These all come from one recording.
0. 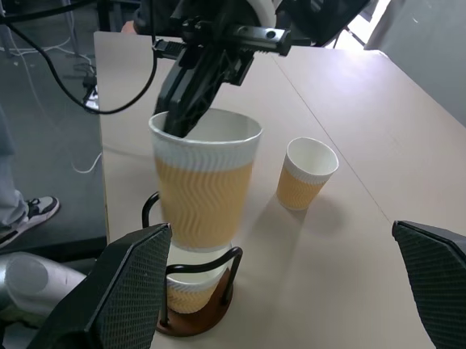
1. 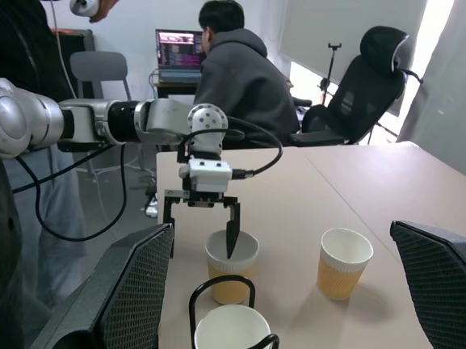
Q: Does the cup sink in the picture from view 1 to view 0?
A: no
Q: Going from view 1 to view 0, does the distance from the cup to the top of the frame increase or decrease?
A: decrease
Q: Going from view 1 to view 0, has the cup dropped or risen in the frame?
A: risen
